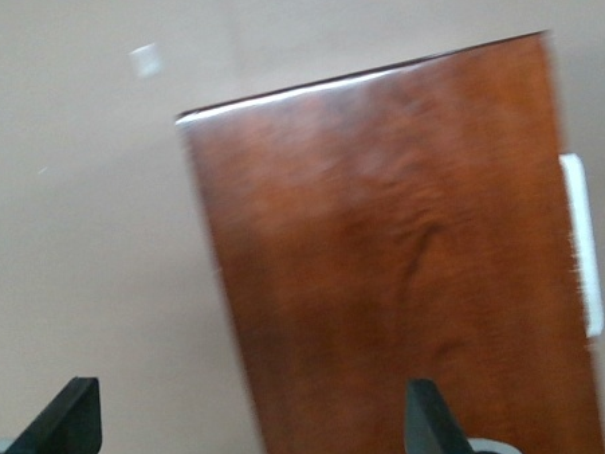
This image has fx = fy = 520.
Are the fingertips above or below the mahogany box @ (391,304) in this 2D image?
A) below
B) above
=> A)
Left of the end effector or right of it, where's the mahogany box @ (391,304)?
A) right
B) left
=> A)
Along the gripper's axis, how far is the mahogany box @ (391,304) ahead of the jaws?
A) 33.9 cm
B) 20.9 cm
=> B)
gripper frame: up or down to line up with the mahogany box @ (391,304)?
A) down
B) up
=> A)
